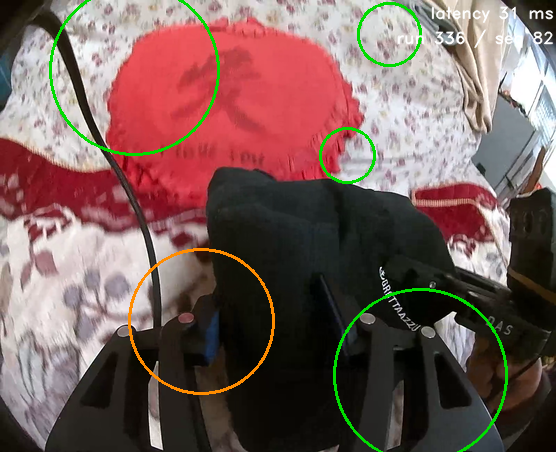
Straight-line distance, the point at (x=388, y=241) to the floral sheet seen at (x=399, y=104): 52.5 cm.
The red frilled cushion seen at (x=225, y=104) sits 22.7 cm from the camera.
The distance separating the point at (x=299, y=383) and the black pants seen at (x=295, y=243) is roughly 7.5 cm.
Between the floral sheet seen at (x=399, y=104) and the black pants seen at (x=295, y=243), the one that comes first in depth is the black pants.
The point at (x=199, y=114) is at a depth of 22.1 cm.
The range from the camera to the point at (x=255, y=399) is 8.3 cm.
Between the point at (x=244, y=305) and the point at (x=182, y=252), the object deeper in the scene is the point at (x=182, y=252).
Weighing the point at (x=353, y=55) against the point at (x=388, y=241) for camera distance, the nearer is the point at (x=388, y=241).
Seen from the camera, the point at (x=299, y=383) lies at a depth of 8.5 cm.
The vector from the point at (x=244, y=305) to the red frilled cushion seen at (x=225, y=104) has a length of 23.1 cm.
